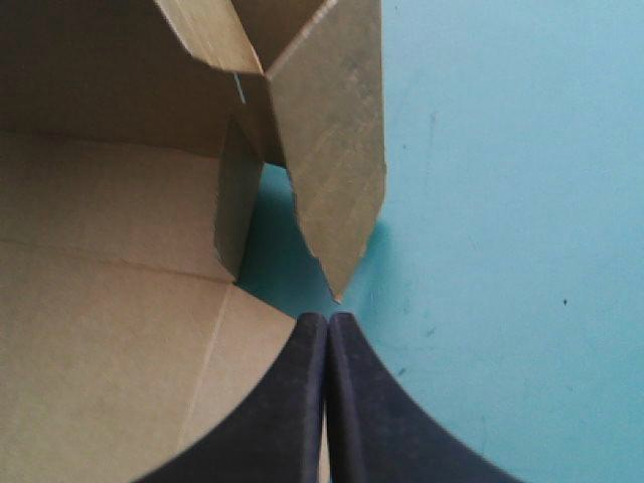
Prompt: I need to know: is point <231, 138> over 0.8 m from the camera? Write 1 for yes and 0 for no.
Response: 0

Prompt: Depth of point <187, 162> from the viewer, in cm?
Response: 42.8 cm

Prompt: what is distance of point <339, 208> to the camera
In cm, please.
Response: 30.6 cm

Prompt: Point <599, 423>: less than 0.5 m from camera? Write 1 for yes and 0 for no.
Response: 1

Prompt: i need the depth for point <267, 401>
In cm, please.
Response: 8.0 cm

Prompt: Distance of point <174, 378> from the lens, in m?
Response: 0.350 m

